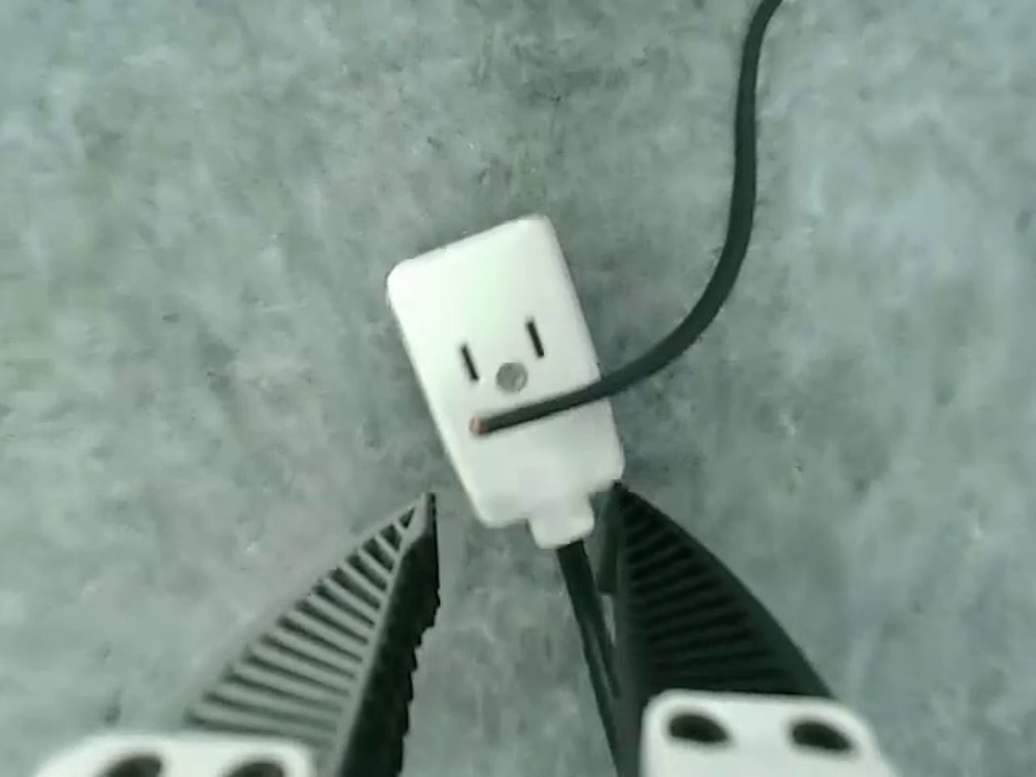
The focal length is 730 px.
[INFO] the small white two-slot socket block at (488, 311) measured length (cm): 5.8
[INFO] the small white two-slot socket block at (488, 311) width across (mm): 31
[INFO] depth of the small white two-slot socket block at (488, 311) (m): 0.127
